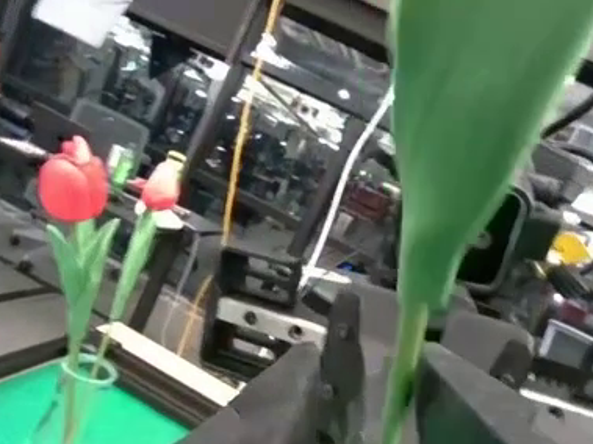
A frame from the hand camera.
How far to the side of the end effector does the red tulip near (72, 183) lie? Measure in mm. Left 171 mm
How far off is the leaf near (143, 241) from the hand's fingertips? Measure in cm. 38.4 cm
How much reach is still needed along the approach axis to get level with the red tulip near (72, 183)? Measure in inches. 9.1 in
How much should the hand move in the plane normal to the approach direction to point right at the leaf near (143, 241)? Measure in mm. Left 168 mm; down 66 mm
